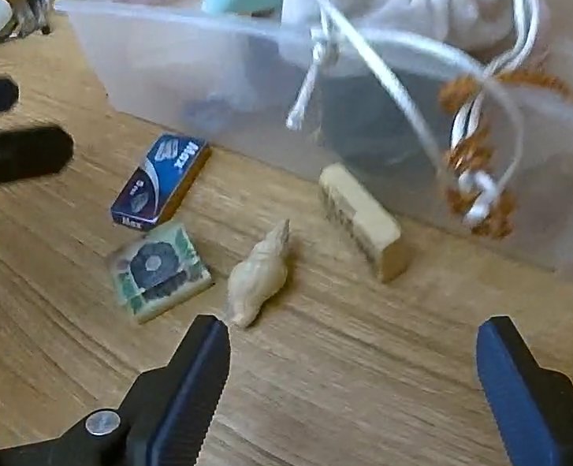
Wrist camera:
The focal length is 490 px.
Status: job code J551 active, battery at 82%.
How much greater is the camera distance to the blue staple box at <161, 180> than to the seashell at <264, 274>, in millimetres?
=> 43 millimetres.
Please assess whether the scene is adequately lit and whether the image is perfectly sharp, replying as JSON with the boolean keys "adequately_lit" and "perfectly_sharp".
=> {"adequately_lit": true, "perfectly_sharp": false}
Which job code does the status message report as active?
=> The active job code is J551.
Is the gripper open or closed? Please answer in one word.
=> Open
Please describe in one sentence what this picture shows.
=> A small blue box, a square green patterned tile, a pale seashell and a cream block lie on a wood-grain surface beside a translucent bin, with dark gripper fingers at the edges of the view.
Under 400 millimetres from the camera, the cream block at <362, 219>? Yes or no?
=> Yes.
